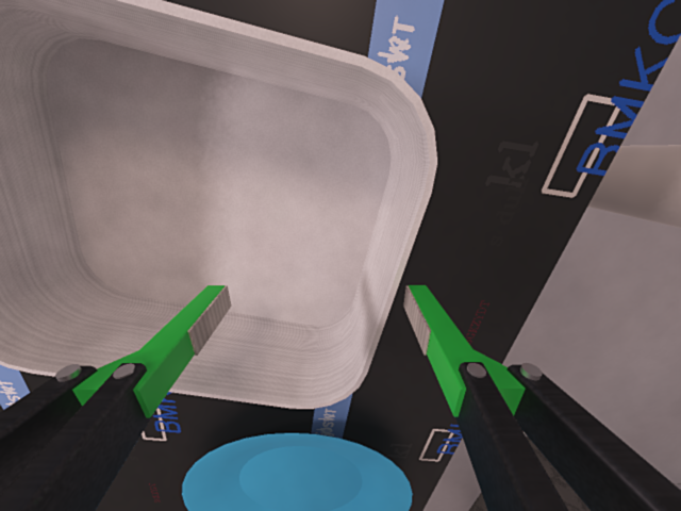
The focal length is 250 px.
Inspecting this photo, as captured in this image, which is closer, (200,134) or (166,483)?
(200,134)

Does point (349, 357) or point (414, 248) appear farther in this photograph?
point (414, 248)

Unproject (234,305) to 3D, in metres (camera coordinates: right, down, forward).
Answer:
(-0.081, 0.038, 0.188)

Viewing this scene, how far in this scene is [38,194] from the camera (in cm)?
13.8

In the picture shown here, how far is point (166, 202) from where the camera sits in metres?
0.157

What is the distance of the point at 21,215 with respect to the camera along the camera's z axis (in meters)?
0.132

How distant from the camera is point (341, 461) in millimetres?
268

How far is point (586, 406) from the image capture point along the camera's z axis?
1.159 metres

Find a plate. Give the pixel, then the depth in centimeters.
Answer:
[295,477], 27.9 centimeters

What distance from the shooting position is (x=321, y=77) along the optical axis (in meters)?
0.096

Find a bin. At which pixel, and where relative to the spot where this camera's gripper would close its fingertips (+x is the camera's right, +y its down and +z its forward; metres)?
(201, 194), offset (-0.077, -0.058, 0.038)

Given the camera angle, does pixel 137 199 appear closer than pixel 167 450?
Yes

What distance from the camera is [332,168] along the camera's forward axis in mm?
149

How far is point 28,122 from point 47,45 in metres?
0.039

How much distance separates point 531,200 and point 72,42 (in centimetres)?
27.3

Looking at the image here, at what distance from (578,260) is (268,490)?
3.633 ft

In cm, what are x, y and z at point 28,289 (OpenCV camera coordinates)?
(-17.9, 1.9, 14.0)

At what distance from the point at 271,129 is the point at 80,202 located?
0.133 m

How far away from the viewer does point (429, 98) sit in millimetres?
138
